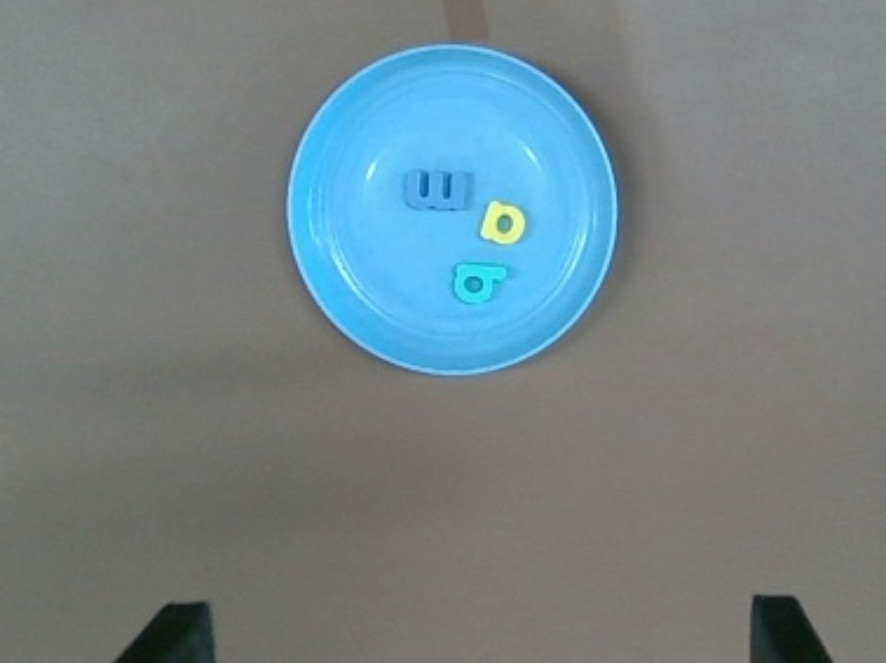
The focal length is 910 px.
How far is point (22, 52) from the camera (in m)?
0.56
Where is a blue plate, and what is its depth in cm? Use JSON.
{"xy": [451, 190], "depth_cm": 55.9}
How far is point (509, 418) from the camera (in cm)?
58.2
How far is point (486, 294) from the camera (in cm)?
56.4
